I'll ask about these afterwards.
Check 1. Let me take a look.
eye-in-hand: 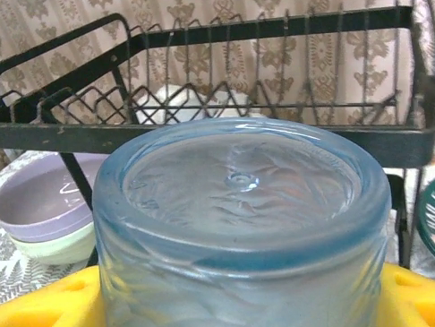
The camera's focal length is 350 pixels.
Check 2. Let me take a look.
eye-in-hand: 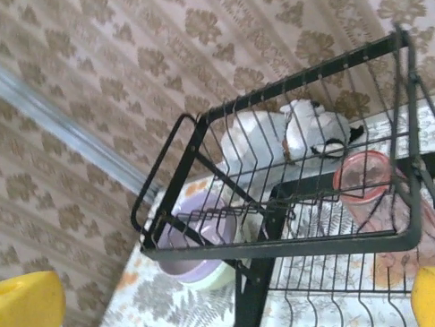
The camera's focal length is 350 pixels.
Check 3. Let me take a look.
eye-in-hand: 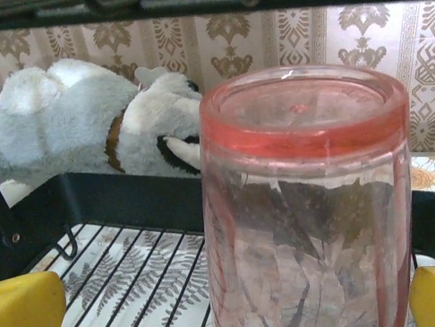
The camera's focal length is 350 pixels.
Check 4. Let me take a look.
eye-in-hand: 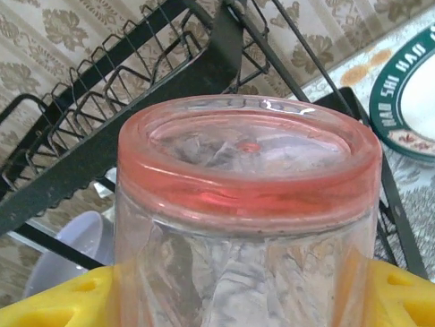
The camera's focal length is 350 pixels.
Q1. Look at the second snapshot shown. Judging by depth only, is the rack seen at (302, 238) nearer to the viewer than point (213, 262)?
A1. Yes.

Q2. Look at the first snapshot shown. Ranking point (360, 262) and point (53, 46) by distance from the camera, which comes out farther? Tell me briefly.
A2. Point (53, 46) is the farther one.

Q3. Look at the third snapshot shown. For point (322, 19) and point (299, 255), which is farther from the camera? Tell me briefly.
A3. Probably point (322, 19).

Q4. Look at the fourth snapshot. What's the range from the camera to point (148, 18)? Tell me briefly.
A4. It's about 0.320 m away.

